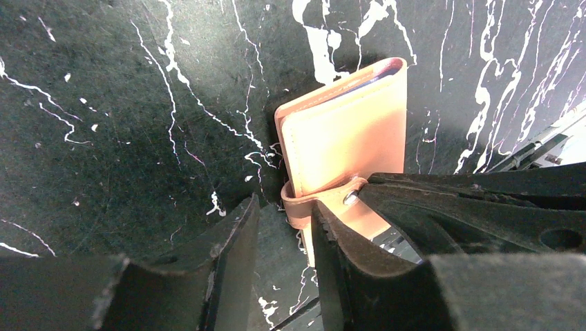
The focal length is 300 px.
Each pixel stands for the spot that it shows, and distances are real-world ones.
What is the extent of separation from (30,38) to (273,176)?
0.334 ft

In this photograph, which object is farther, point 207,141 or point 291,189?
point 291,189

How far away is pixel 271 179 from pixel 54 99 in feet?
0.300

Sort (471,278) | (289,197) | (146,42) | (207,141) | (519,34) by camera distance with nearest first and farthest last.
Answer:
(471,278) < (146,42) < (207,141) < (289,197) < (519,34)

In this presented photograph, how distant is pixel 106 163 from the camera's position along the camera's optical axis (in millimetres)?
104

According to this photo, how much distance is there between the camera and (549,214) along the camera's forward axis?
9.7cm

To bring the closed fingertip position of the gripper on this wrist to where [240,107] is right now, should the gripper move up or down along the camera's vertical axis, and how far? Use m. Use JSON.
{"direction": "up", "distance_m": 0.043}

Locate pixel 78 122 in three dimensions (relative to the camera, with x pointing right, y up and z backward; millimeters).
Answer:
(-67, 15, -94)

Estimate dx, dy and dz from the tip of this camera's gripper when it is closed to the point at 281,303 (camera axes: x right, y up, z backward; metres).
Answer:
(-0.002, -0.078, -0.061)

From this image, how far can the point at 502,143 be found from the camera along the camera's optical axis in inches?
11.70

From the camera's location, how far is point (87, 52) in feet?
0.287

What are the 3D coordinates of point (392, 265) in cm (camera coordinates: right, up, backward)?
(2.4, -2.3, -6.9)

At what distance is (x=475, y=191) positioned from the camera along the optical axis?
11.7 cm

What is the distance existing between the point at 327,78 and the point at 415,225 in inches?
3.11

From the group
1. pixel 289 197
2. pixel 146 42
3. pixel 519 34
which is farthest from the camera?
pixel 519 34

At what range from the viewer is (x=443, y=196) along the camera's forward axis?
122mm

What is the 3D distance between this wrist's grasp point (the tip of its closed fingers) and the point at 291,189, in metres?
0.008

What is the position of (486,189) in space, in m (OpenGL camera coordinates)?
(0.077, -0.008, -0.115)

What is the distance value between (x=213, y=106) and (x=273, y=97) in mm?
27

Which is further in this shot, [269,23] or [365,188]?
[365,188]

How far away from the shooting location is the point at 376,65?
14.6 cm

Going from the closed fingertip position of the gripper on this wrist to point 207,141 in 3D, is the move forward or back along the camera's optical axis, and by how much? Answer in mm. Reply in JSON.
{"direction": "back", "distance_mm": 28}

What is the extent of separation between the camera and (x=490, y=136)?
274mm

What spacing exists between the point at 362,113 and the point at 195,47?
3.02 inches

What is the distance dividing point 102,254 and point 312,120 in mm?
101

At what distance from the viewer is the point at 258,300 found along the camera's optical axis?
0.194m

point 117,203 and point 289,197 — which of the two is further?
point 289,197
